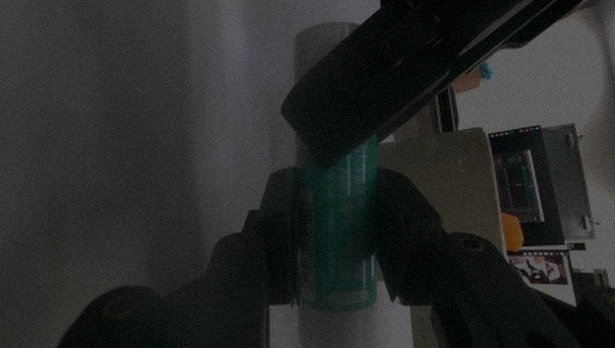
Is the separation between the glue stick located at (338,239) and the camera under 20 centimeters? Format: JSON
{"value": true}
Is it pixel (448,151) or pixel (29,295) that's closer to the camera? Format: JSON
{"value": "pixel (29,295)"}
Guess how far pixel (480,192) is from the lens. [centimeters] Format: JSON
{"value_cm": 15.2}
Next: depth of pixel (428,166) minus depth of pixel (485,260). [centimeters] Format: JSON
{"value_cm": 10.0}
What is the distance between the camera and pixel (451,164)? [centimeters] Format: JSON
{"value_cm": 15.7}
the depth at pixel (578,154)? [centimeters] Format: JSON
{"value_cm": 264.7}
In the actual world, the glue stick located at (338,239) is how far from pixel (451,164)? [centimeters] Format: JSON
{"value_cm": 10.3}
